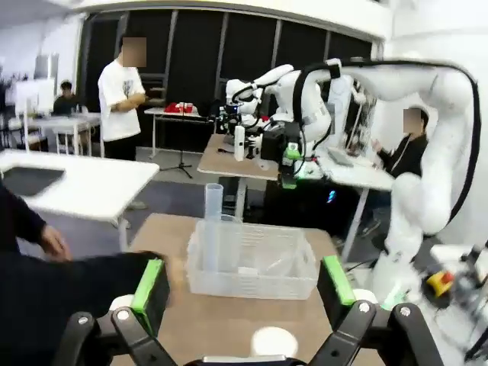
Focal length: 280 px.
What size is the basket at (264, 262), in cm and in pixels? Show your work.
True span ~ 28.7 cm
Edges: (187, 256), (315, 265)
Span in the image = sqrt((315 - 187)**2 + (265 - 256)**2) = 128 px
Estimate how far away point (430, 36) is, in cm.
270.4
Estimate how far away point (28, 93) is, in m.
2.782
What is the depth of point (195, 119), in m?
4.334
